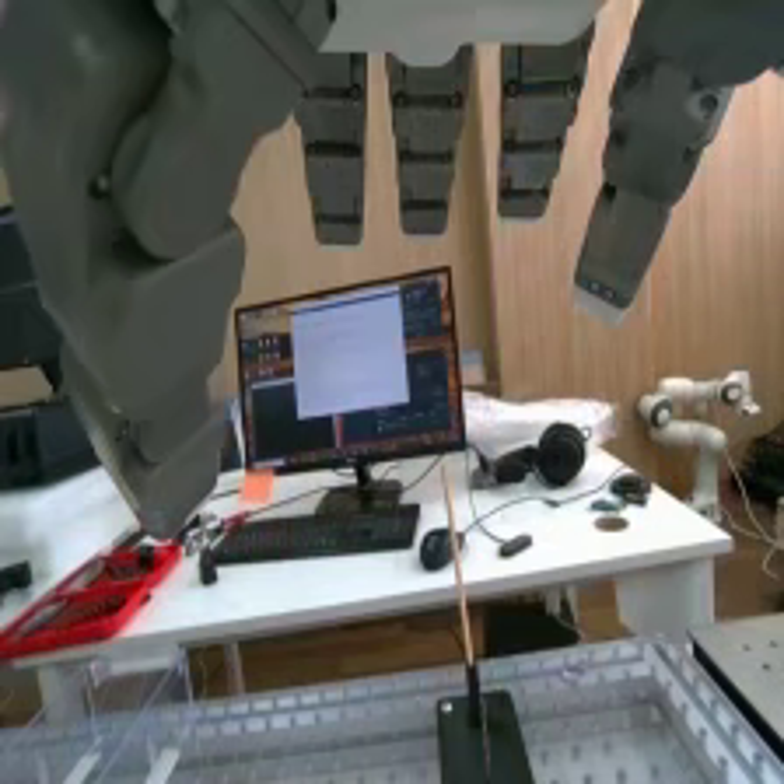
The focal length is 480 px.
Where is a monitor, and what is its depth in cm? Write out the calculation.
Pixel: (358, 376)
Edge pixels: (244, 401), (460, 382)
Size in pixels = √((460 - 244)² + (401 - 382)²) = 217 px
Physical size ≈ 53.3 cm
Distance from the camera = focal length · physical size / size in pixels = 480 · 53.3 / 217 = 117.9 cm
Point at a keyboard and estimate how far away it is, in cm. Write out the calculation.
Pixel: (390, 530)
Edge pixels: (217, 546), (415, 526)
Size in pixels = √((415 - 217)² + (546 - 526)²) = 199 px
Physical size ≈ 43.1 cm
Distance from the camera = focal length · physical size / size in pixels = 480 · 43.1 / 199 = 104.0 cm
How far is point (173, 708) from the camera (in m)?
0.448
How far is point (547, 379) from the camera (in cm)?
265.9
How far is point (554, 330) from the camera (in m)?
2.647
